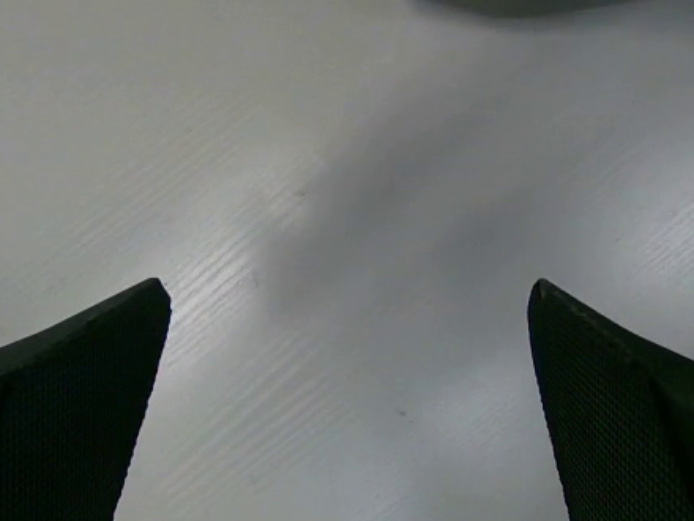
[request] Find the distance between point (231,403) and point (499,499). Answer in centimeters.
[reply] 15.2 centimeters
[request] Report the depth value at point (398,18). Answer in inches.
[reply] 12.4 inches
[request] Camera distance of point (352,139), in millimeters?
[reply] 320 millimeters
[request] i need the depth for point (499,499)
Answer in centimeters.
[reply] 33.7 centimeters
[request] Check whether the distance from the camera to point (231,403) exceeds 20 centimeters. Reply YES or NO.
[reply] YES
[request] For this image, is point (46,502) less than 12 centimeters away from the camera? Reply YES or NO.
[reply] YES
